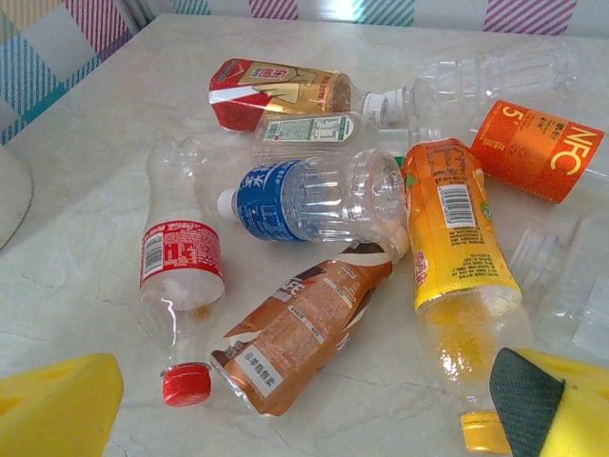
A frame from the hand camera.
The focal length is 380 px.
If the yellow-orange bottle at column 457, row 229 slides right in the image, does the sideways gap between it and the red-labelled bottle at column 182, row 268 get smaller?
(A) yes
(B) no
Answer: B
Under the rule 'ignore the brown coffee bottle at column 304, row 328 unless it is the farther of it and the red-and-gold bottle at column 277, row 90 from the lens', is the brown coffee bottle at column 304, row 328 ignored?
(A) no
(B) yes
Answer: B
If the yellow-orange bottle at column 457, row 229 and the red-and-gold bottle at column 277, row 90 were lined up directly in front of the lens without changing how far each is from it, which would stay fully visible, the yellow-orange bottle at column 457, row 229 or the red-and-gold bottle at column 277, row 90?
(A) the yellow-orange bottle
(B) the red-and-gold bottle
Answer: A
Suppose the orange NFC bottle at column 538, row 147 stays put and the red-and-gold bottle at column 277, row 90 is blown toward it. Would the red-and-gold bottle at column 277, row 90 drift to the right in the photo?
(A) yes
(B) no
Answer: A
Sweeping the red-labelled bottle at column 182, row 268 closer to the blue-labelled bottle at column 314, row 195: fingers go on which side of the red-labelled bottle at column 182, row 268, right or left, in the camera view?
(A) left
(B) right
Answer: A
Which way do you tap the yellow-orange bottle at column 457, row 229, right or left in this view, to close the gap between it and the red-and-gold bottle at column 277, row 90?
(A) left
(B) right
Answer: A
